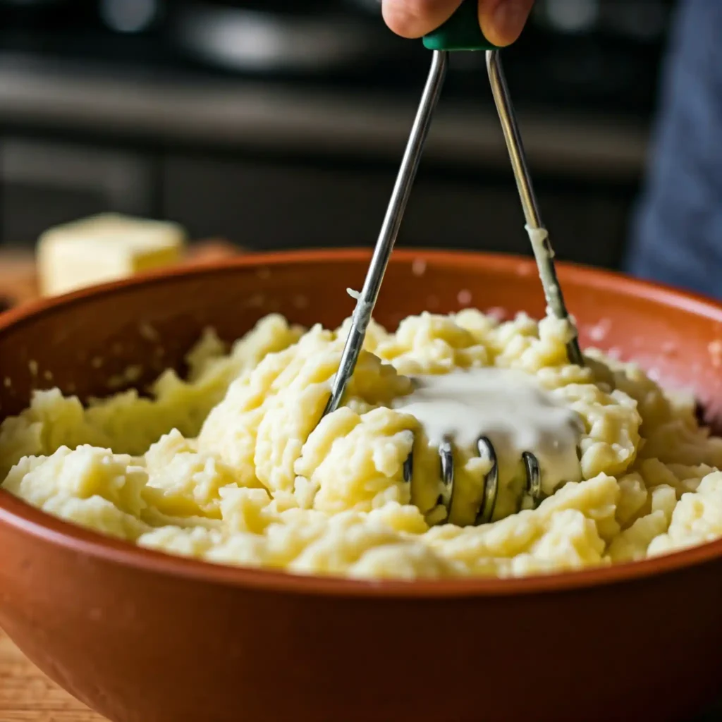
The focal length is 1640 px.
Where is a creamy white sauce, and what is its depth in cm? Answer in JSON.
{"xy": [500, 418], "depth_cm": 50.0}
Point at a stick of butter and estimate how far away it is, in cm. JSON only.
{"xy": [104, 250], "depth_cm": 84.7}
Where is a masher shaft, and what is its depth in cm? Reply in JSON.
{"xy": [390, 227], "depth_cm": 49.7}
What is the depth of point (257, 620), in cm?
39.6
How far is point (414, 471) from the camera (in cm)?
48.5
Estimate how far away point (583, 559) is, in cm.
45.8
